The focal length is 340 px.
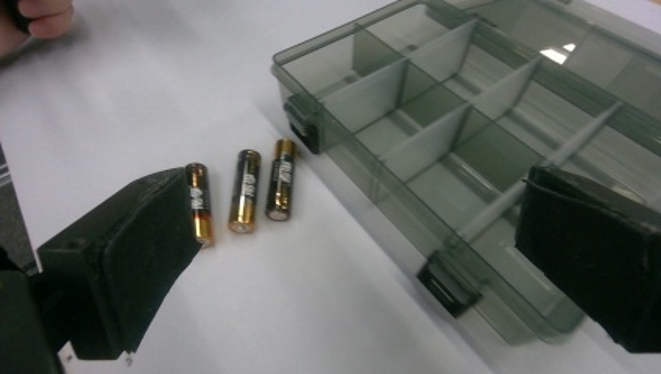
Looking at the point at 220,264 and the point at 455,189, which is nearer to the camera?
the point at 220,264

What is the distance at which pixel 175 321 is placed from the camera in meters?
0.160

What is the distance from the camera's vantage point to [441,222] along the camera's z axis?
141mm

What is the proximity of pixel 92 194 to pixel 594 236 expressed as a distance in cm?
23.4

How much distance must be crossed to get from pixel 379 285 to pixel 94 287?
0.433 ft

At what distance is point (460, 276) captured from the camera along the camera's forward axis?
0.138m

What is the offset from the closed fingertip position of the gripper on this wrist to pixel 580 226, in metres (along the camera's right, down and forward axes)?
(0.044, 0.002, -0.041)

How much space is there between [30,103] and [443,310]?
1.004 feet

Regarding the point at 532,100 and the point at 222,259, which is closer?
the point at 222,259

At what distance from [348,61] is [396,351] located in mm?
187

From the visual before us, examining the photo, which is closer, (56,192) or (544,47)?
(56,192)

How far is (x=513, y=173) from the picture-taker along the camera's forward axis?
179 mm

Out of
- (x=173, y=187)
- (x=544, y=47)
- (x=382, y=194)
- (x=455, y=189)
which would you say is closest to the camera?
(x=173, y=187)

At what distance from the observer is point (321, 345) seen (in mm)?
153

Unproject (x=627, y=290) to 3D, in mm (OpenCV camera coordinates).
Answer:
(56, 20, 63)

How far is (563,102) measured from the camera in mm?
204

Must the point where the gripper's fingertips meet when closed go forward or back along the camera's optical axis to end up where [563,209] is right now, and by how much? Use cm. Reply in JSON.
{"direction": "back", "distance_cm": 3.7}

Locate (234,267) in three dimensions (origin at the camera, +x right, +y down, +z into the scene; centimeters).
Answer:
(-4.9, 4.1, 17.3)

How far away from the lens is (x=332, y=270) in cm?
17.2

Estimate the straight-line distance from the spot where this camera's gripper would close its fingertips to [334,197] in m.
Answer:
0.083

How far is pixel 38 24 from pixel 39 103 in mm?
59

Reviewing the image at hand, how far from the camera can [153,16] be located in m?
0.301

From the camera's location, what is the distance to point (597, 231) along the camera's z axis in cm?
6.8

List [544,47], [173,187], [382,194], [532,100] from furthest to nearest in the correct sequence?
[544,47], [532,100], [382,194], [173,187]

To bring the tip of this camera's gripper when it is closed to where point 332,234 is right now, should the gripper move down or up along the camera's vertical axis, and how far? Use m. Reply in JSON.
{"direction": "down", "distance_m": 0.019}

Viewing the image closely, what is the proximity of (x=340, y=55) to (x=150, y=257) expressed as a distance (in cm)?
19.7

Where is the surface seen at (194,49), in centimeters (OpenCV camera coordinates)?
(-11.0, -11.2, 27.4)
